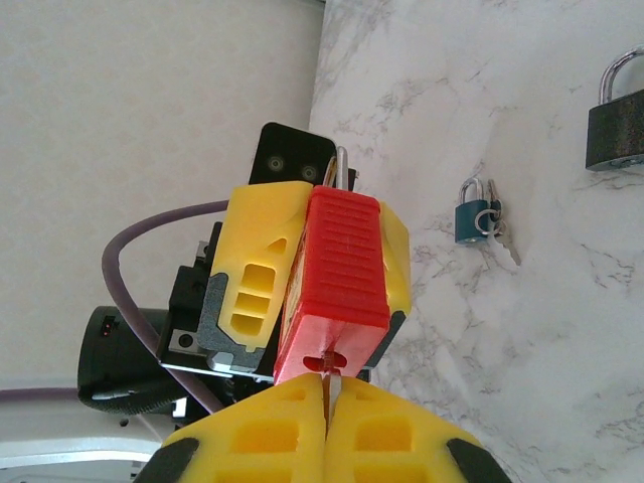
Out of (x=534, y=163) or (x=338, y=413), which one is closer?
(x=338, y=413)

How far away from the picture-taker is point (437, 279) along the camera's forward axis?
0.960 feet

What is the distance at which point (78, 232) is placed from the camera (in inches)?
25.65

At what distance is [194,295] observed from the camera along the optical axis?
0.568ft

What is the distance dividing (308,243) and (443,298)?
0.686 feet

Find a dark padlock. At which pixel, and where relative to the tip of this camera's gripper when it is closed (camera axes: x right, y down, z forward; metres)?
[616, 126], offset (0.124, -0.086, 0.073)

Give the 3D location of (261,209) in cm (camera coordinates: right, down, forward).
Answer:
(-1.9, -1.1, 12.3)

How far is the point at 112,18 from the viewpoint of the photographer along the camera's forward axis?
0.656 m

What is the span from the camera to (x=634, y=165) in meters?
0.169

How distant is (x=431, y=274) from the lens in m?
0.300

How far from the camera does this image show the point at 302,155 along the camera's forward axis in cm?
20.5

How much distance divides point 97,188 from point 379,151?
0.501 meters

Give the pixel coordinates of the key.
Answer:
(326, 368)

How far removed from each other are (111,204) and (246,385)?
58.9 centimetres

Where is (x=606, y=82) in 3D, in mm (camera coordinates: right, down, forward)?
(130, -75, 180)

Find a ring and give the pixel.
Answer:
[484,229]

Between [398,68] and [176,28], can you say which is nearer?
[398,68]

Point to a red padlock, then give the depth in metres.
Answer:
(342, 262), 0.095 metres

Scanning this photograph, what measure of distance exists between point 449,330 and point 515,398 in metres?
0.066

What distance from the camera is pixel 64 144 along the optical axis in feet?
2.099

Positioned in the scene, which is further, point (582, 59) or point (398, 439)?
point (582, 59)
